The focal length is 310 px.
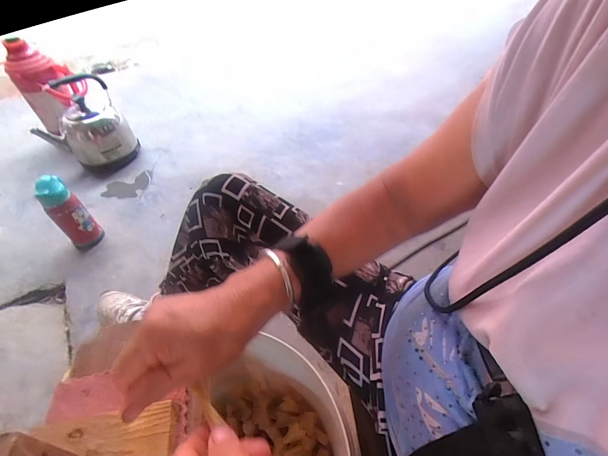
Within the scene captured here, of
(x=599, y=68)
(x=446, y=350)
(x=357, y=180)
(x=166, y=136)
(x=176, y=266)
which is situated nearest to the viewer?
(x=599, y=68)

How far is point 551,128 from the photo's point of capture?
0.183 m

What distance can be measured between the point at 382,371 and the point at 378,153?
1038 mm

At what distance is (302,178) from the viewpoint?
107.5cm

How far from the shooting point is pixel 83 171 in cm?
115.0

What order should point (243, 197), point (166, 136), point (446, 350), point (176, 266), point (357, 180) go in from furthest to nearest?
point (166, 136)
point (357, 180)
point (176, 266)
point (243, 197)
point (446, 350)

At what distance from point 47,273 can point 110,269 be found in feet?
0.593

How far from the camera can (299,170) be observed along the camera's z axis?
1.109 meters

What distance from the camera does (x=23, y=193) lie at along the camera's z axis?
1113mm

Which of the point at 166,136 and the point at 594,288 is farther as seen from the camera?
the point at 166,136

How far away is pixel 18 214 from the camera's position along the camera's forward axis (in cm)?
104.5

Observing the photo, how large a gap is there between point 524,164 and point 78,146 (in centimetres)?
130.5

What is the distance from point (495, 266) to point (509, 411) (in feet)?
0.283

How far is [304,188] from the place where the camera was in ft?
3.431

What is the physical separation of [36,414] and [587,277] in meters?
0.929

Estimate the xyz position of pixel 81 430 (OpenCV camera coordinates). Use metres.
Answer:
(-0.219, 0.198, 0.306)

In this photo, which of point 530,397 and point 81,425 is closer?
point 530,397

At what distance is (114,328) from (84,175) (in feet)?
3.248

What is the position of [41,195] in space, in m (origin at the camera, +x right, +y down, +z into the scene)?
(-0.656, -0.080, 0.780)

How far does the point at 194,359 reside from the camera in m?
0.227

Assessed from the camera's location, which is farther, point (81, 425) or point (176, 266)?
point (176, 266)

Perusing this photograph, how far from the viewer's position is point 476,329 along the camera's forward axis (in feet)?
0.711

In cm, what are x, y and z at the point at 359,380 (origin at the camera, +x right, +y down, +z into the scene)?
(7.0, 19.2, 39.3)
